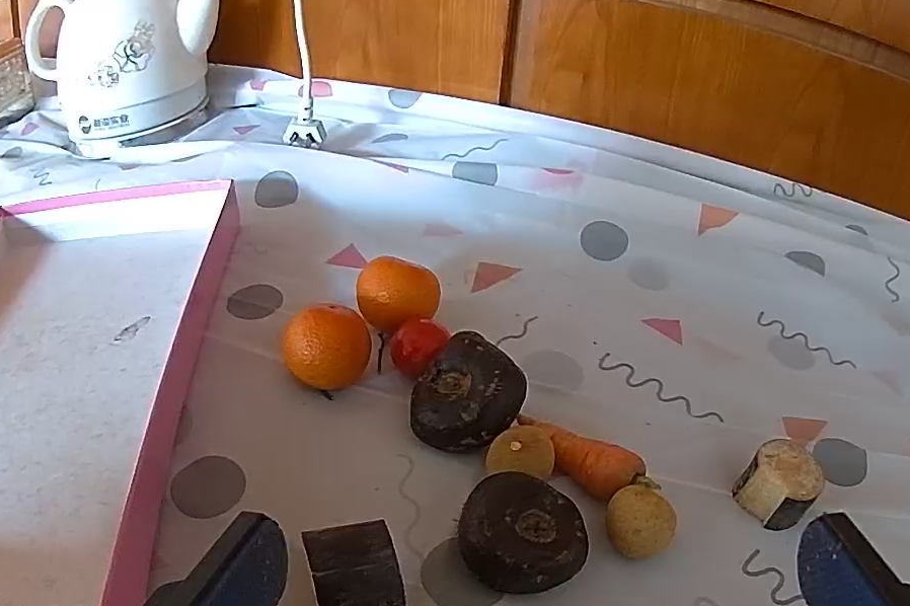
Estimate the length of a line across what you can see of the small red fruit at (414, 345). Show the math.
Real size ≈ 2.8 cm
Edge pixels: (396, 370), (433, 321)
Apparent size = √((433 − 396)² + (370 − 321)²) = 61 px
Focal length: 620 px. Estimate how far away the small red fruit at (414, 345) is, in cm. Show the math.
Distance = focal length × real size / apparent size = 620 × 2.8 / 61 = 28.5 cm
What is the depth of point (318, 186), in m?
0.389
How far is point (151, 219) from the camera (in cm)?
33.7
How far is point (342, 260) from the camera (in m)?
0.343
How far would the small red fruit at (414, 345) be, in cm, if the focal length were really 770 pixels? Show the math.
Distance = focal length × real size / apparent size = 770 × 2.8 / 61 = 35.3 cm
